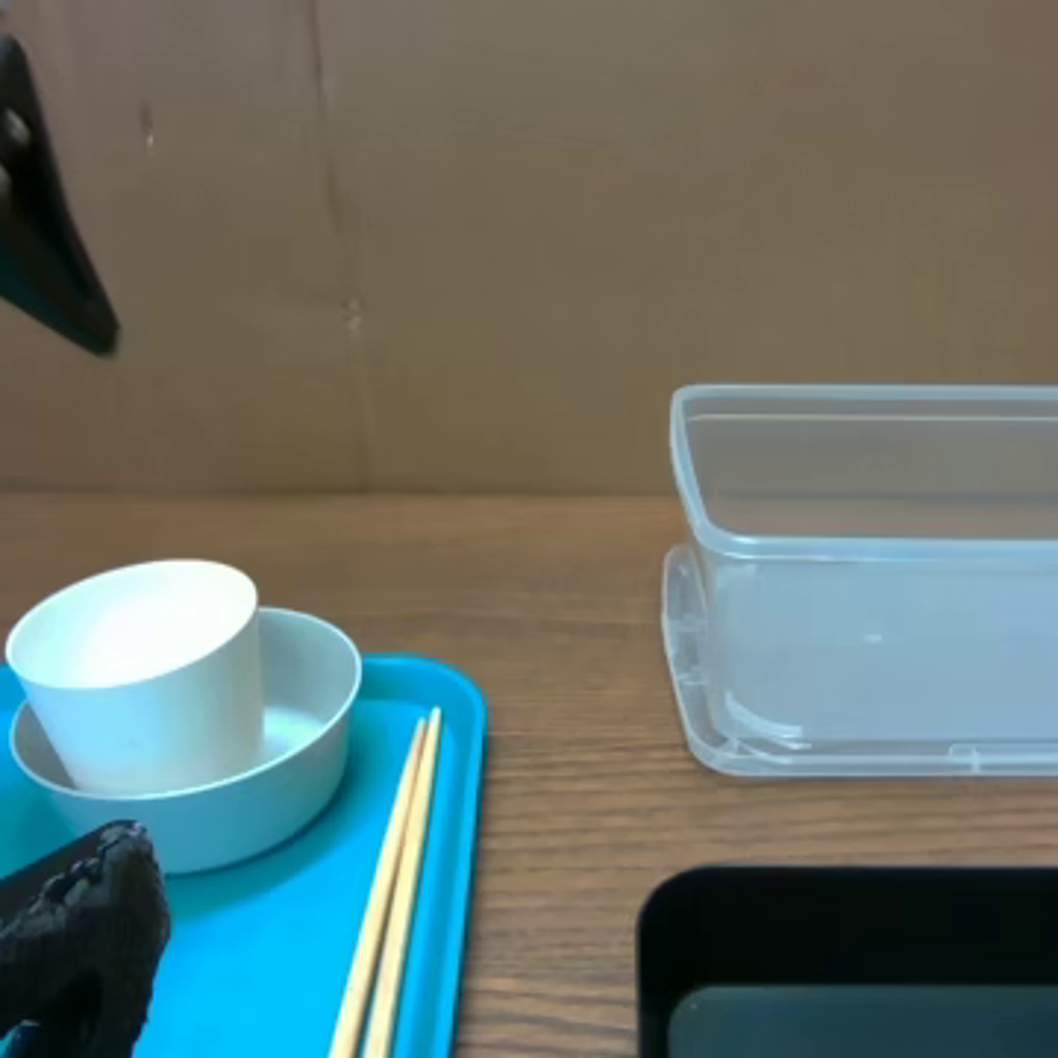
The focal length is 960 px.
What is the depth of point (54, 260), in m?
0.251
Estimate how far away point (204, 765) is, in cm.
32.2
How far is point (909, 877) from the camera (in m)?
0.275
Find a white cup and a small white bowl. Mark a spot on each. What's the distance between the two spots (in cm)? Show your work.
White cup: at (136, 662), depth ≈ 31.1 cm
Small white bowl: at (221, 821), depth ≈ 32.2 cm
Gap in the image plane ≈ 6.0 cm
Depth gap = 32.2 - 31.1 = 1.1 cm
Distance = √(gap in the image plane² + depth gap²) = √(6.0² + 1.1²) = 6.1 cm
